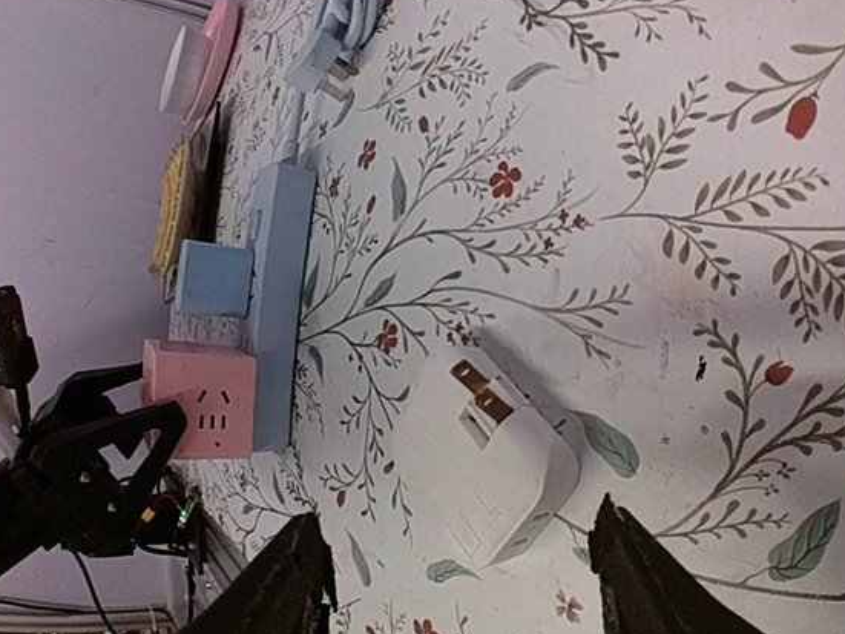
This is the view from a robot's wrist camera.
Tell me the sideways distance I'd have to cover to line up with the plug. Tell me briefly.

3.0 inches to the left or so.

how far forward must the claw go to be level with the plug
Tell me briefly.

Still 9.4 inches.

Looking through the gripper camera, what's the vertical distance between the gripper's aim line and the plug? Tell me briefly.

The plug is 2.9 inches up.

